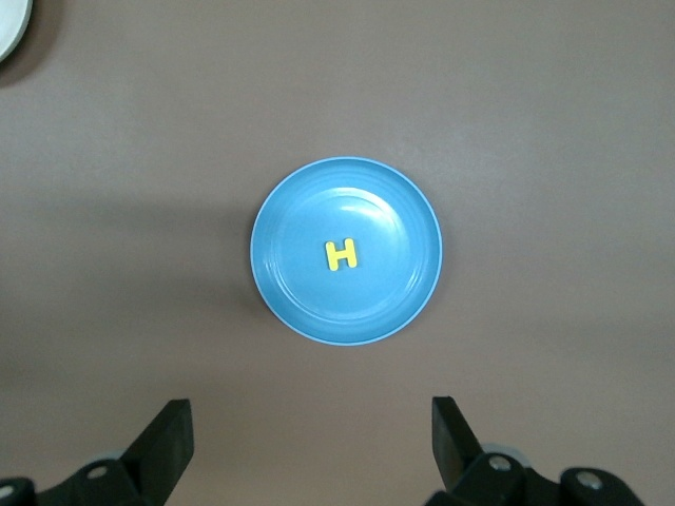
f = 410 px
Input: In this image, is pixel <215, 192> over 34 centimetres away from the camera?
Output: yes
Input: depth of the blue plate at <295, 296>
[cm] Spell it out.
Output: forty-five centimetres
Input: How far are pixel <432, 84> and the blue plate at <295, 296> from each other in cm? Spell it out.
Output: twenty-seven centimetres
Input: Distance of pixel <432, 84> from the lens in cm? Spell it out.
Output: forty-two centimetres
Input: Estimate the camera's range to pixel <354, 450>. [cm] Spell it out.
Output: forty-eight centimetres
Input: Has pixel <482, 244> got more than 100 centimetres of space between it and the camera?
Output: no
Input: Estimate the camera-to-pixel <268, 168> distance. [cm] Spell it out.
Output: forty-four centimetres
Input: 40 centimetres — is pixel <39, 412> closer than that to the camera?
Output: no
